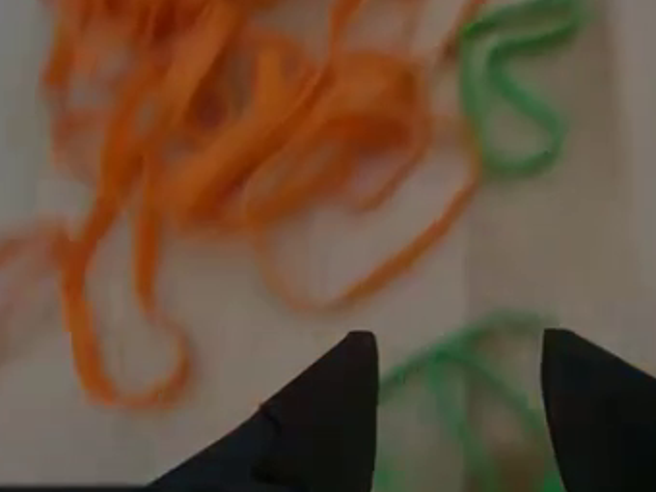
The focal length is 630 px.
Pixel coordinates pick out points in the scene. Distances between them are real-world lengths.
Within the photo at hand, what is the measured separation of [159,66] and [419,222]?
0.093m

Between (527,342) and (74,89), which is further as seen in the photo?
(74,89)

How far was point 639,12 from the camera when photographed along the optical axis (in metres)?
0.174

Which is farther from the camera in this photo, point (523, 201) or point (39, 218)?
point (39, 218)

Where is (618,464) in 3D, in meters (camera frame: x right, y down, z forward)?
(0.036, 0.027, 0.074)

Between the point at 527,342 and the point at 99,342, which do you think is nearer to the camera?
the point at 527,342

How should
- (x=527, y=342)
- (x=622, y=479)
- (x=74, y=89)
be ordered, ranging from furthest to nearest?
(x=74, y=89), (x=527, y=342), (x=622, y=479)

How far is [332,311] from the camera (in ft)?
0.542

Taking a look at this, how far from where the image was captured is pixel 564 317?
0.151m

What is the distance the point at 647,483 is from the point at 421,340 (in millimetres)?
92

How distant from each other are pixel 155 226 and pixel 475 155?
0.092 metres

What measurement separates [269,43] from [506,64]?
71mm

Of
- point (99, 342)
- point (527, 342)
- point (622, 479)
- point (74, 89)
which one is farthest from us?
point (74, 89)

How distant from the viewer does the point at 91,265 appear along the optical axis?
185 mm

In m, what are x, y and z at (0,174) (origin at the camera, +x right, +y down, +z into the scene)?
(-0.098, -0.022, 0.203)

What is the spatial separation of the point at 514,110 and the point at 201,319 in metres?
0.104

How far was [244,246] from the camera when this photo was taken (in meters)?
0.177

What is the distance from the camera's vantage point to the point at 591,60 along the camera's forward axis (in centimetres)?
17.2

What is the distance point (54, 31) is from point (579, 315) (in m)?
0.186

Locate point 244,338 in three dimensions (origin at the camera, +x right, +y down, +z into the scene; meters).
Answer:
(-0.021, 0.024, 0.168)

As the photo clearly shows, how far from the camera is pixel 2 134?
0.684ft

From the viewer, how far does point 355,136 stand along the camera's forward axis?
0.177 metres

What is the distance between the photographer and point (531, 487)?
5.54 inches
